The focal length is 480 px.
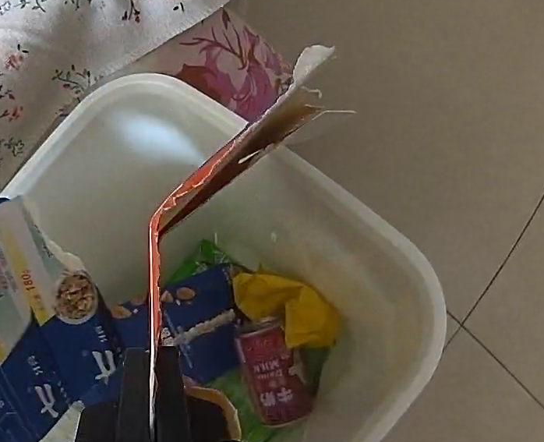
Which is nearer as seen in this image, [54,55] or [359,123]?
[54,55]

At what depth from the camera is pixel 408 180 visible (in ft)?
1.625

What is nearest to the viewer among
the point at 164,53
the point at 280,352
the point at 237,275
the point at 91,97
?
the point at 91,97

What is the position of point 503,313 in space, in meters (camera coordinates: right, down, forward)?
(0.242, 0.089, 0.448)

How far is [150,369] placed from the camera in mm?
99

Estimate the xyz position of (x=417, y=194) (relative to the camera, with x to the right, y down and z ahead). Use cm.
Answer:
(15.4, -2.8, 49.0)

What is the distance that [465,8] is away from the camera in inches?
21.86

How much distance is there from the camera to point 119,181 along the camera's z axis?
296 millimetres

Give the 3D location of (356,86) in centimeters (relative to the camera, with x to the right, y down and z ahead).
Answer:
(10.1, -15.1, 53.0)

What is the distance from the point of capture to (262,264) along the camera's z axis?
0.423 metres

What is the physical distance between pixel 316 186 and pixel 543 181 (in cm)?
39.7

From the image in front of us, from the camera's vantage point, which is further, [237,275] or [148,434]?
[237,275]

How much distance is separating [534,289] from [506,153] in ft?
0.491

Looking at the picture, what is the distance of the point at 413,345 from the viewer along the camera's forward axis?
0.205 m

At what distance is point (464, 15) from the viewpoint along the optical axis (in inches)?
21.75

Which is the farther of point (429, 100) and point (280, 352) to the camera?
point (429, 100)

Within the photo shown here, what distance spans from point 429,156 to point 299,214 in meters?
0.291

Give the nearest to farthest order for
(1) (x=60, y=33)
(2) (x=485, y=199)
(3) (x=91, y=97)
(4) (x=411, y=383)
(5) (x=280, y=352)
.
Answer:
1. (4) (x=411, y=383)
2. (1) (x=60, y=33)
3. (3) (x=91, y=97)
4. (5) (x=280, y=352)
5. (2) (x=485, y=199)

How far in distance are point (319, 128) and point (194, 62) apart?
0.779ft

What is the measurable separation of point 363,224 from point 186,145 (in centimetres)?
12.3

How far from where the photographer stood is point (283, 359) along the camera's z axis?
0.385 metres

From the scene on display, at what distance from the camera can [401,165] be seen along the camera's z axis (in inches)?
19.71
